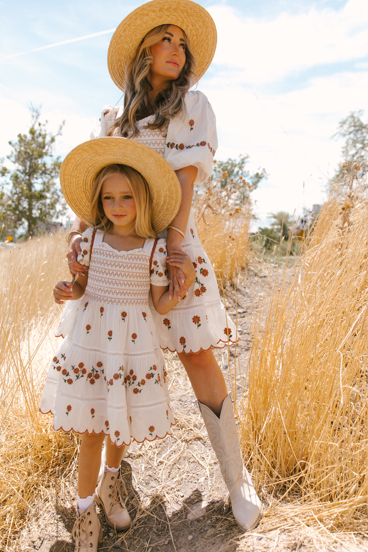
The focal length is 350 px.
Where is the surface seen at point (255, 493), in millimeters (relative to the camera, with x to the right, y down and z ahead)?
(277, 843, 1354)

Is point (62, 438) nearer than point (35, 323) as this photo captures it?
Yes

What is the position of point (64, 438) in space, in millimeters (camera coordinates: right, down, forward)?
(-604, 825, 1770)

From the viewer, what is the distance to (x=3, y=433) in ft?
5.55

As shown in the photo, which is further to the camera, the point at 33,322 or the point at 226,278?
the point at 226,278

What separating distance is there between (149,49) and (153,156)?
58 cm

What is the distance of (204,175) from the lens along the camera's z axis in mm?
1436

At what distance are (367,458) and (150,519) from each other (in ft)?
3.11

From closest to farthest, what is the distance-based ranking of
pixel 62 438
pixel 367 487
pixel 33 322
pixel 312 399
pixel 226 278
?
pixel 367 487, pixel 312 399, pixel 62 438, pixel 33 322, pixel 226 278

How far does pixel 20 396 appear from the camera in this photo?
196cm

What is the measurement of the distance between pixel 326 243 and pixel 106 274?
116 centimetres

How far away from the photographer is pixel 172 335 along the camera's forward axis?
4.49 feet

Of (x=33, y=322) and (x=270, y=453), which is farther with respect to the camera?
(x=33, y=322)

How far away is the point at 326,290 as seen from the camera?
152 centimetres

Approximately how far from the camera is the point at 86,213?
148 cm

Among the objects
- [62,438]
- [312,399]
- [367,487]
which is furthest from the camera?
[62,438]

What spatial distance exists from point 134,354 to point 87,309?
24 cm

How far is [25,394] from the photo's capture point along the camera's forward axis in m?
1.75

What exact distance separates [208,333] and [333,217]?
1399 millimetres

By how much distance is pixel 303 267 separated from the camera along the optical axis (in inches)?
73.5

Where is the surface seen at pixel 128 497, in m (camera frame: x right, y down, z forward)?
(-0.26, 1.02, 1.61)

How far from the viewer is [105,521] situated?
4.85 feet

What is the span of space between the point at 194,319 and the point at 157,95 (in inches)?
36.9
